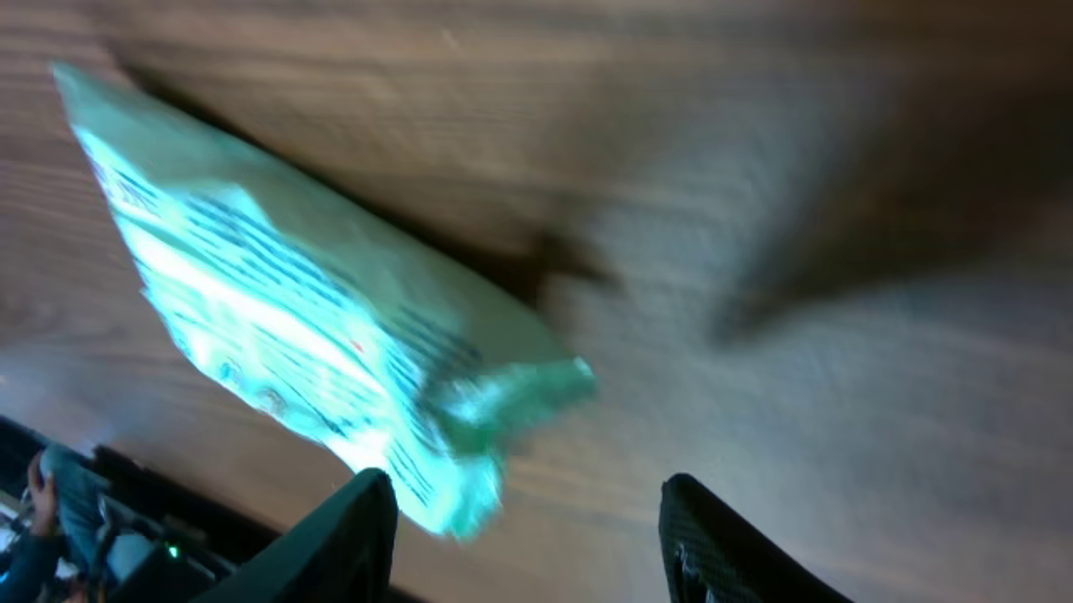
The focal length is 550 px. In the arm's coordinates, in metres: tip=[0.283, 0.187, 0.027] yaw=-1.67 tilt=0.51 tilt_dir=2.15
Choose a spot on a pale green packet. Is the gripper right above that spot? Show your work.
Pale green packet: at (362, 340)
Going straight down, the gripper lands at: (597, 358)
Error right in the image ≈ -0.040 m
Error up in the image ≈ 0.012 m
Image right, in the arm's axes = (cos(yaw), sin(yaw)) = (cos(-1.67), sin(-1.67)) = (-0.099, -0.995)
Image up, in the arm's axes = (-sin(yaw), cos(yaw)) = (0.995, -0.099)
Move = error right × image right + error up × image up = -0.040 × (-0.099, -0.995) + 0.012 × (0.995, -0.099) = (0.016, 0.039) m
Goal = tip + move = (0.283, 0.187) + (0.016, 0.039) = (0.299, 0.226) m
Distance to move = √(0.016² + 0.039²) = 0.042 m
Lined up (within 0.02 m)? 0.042 ≥ 0.02, so no
